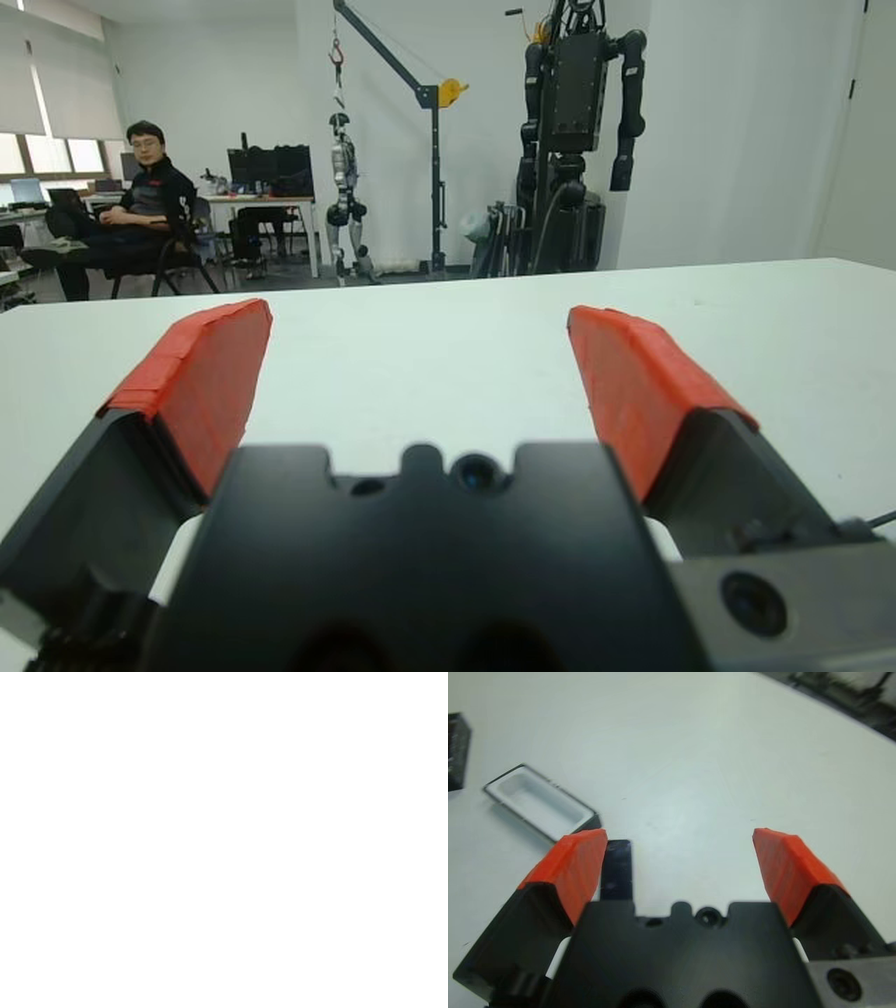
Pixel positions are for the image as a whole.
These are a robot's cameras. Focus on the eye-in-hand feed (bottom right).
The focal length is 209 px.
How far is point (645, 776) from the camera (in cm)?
25.5
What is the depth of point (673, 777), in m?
0.263
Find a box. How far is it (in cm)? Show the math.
Pixel: (541, 802)
Edges: (529, 825), (557, 785)
Size in the image = sqrt((557 - 529)**2 + (825 - 785)**2) = 49 px
Actual size ~ 4.8 cm
Depth = focal length * actual size / size in the image = 209 * 4.8 / 49 = 20.5 cm
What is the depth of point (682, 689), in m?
0.373
